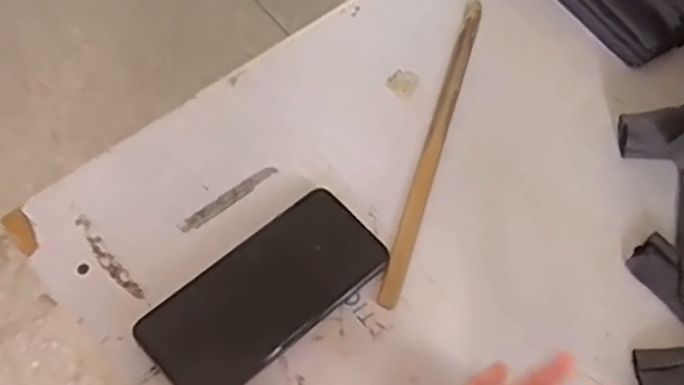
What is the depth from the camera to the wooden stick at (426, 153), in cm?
53.2
